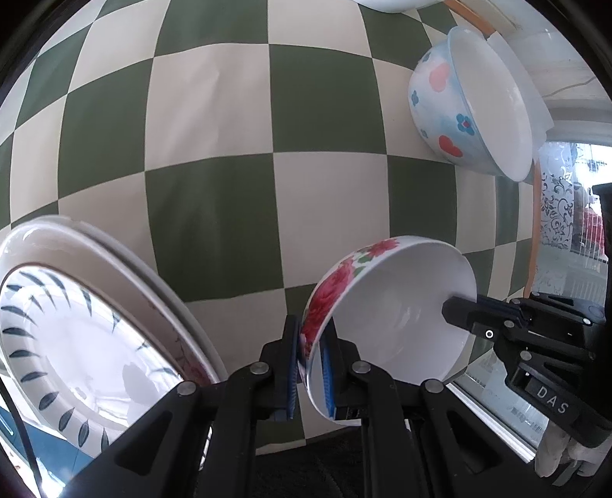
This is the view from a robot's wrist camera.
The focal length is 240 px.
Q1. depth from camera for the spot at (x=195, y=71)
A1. From the lens, the spot at (x=195, y=71) is about 95 mm away.

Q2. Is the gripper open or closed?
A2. Partly open.

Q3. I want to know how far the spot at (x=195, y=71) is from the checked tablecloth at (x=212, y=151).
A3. The segment joining the spot at (x=195, y=71) and the checked tablecloth at (x=212, y=151) has a length of 53 mm.

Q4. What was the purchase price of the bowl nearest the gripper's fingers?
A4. The photo cannot show its price.

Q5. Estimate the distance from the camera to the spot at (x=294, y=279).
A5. The camera sees the spot at (x=294, y=279) at a depth of 133 mm.

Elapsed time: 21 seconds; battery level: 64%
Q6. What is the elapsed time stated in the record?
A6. The stated elapsed time is 21 seconds.

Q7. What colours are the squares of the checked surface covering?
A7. The squares are dark green and off-white.

